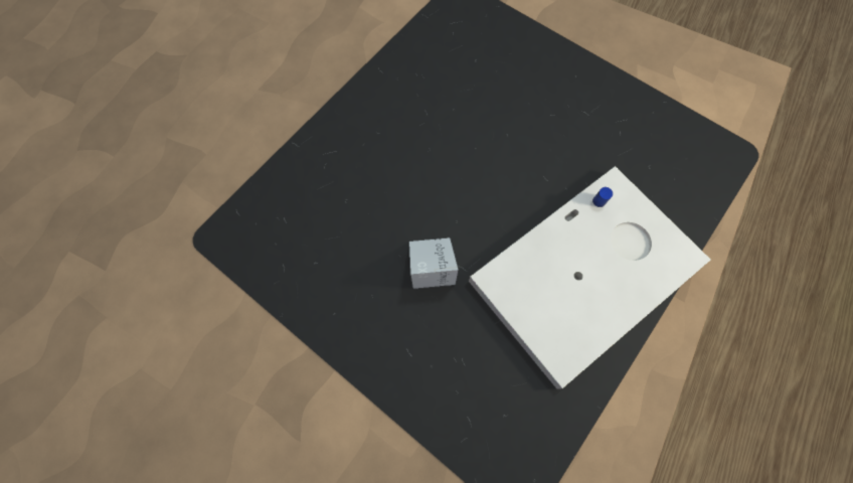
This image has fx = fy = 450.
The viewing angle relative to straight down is 19°.
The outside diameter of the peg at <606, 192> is 14 mm.
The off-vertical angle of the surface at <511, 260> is 90°.
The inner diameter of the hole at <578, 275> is 9 mm.
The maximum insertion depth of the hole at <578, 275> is 14 mm.
